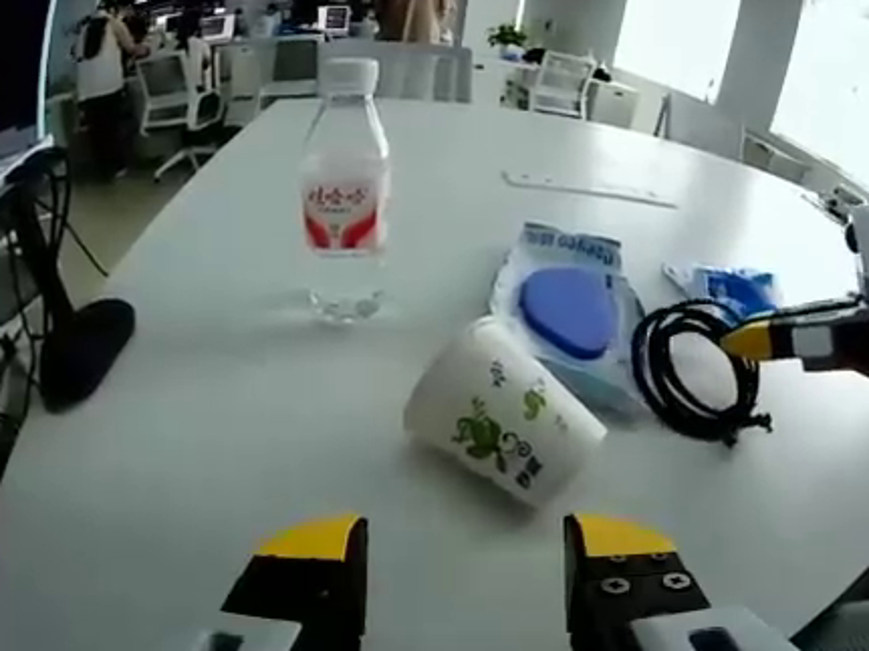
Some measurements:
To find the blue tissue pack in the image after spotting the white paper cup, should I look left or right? Right
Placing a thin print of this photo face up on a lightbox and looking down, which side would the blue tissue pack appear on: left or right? Right
